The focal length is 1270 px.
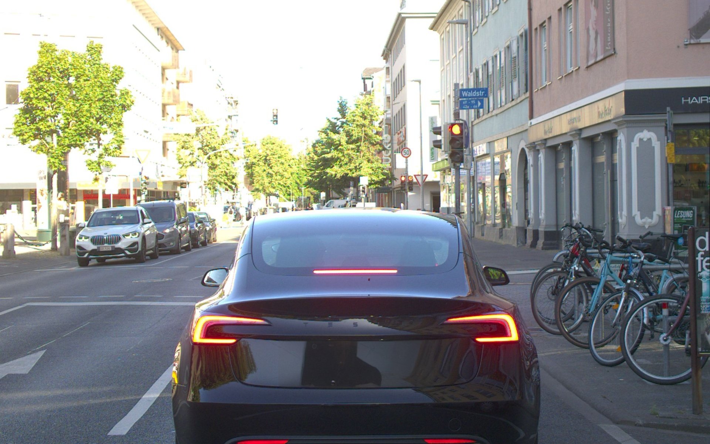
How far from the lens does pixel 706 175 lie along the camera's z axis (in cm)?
3251

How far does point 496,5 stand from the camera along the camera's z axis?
50925 mm

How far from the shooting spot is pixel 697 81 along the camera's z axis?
87.7 ft

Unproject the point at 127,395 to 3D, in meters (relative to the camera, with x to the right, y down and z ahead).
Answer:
(-1.79, 1.40, 10.07)

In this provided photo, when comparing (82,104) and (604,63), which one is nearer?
(604,63)

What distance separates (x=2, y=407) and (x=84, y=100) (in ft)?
117

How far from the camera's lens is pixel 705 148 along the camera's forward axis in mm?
27070

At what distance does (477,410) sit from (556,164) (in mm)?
32025

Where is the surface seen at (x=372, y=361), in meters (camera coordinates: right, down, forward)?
(0.09, 0.65, 5.76)

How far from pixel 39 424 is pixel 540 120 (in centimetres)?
3251

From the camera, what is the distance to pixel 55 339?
568 inches

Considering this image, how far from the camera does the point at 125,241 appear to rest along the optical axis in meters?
34.1

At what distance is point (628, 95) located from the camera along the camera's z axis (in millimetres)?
28061

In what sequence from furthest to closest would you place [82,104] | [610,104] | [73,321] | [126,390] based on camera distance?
[82,104]
[610,104]
[73,321]
[126,390]

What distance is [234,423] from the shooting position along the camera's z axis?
5.85m

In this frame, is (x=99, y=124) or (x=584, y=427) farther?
(x=99, y=124)

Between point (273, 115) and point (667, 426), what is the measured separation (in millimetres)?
56817

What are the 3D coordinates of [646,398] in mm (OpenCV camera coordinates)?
(2236, 1368, 9648)

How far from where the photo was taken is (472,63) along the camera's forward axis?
59.2 m

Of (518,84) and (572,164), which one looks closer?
(572,164)

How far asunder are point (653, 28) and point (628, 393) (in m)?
18.6

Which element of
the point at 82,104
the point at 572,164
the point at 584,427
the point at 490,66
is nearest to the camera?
the point at 584,427

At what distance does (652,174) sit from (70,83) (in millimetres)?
23277
